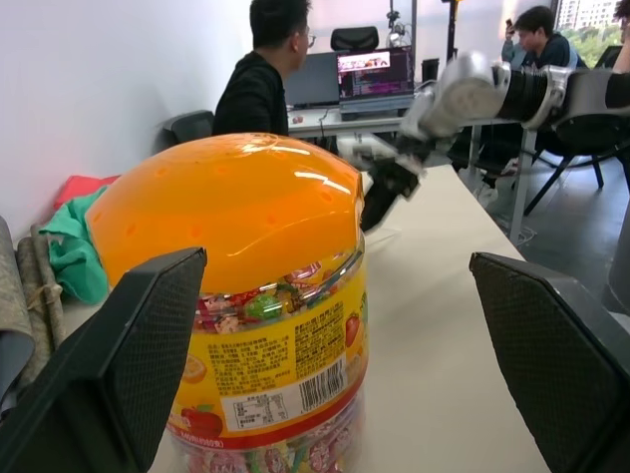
**Question:** Tell me the distance from the viewpoint to the spot at pixel <394, 158>. Tell me briefly.
**Answer:** 44 cm from the camera.

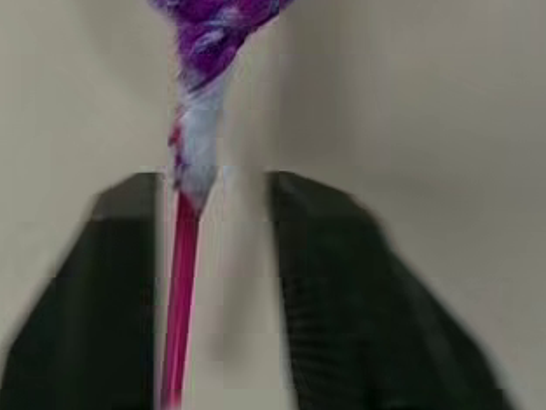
**Question:** Tell me the distance from the viewpoint to the spot at pixel <379, 250>. Tell me briefly.
**Answer:** 8 cm from the camera.

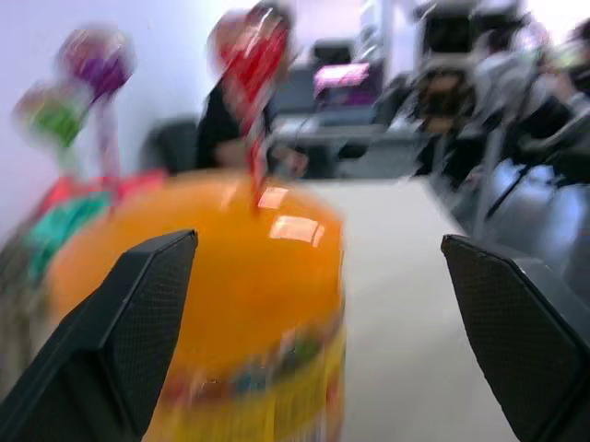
**Question:** Tell me the distance from the viewpoint to the spot at pixel <39, 197>. Tell me briefly.
**Answer:** 63 cm from the camera.

